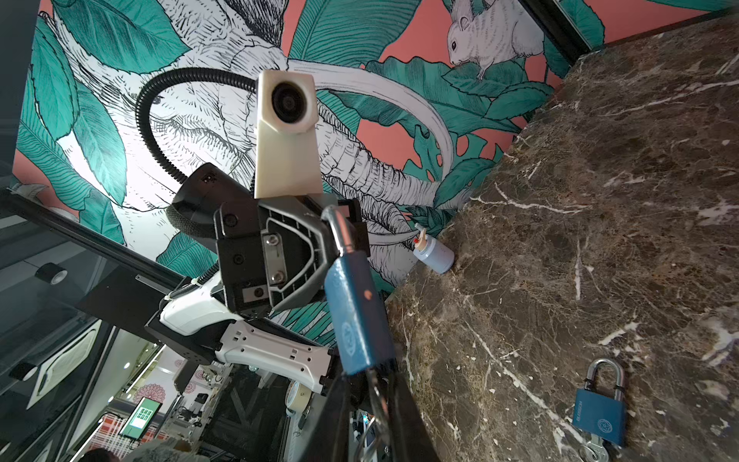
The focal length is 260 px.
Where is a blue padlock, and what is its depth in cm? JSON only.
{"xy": [599, 417], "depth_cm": 24.4}
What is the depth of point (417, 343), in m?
0.538
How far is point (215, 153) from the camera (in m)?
0.622
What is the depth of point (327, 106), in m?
0.602
